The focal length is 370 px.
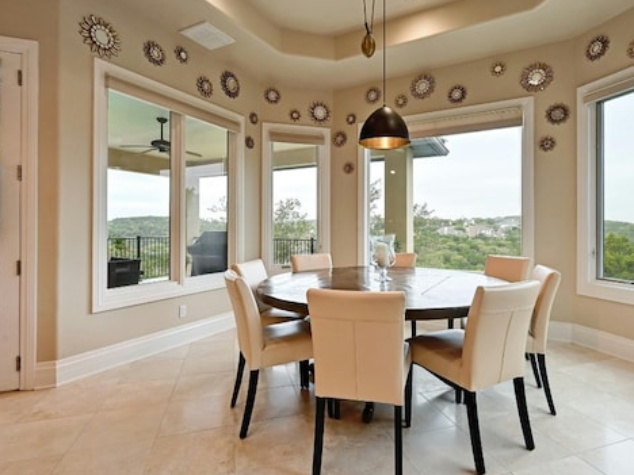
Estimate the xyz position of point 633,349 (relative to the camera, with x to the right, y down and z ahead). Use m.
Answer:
(2.56, 0.91, 2.85)

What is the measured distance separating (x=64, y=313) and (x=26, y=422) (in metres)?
0.75

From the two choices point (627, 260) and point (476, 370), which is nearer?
point (476, 370)

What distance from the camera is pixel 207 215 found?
160 inches

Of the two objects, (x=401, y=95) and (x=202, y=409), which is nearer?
(x=202, y=409)

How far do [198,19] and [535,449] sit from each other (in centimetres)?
384

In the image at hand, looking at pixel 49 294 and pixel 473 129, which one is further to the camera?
pixel 473 129

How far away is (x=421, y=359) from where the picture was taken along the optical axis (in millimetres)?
1978

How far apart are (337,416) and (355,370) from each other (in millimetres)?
754

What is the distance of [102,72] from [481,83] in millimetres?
3462

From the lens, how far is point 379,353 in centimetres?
158

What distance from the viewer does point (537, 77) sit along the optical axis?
3.45m

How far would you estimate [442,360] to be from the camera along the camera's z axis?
184 centimetres

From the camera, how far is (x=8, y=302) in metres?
2.70

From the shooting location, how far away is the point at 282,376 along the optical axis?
9.41 ft

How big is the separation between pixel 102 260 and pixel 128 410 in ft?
3.93

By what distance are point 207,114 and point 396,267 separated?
242 cm

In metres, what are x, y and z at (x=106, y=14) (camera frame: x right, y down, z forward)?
(-1.61, -1.72, 2.95)

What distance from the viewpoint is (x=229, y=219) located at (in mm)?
4241

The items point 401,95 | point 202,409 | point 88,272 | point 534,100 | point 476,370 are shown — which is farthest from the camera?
point 401,95

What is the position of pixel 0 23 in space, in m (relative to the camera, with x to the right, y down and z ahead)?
(-2.08, -1.42, 2.59)

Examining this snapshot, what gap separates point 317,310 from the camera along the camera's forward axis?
1.62 m

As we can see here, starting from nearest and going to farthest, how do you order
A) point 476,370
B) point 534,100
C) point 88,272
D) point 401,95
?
point 476,370
point 88,272
point 534,100
point 401,95
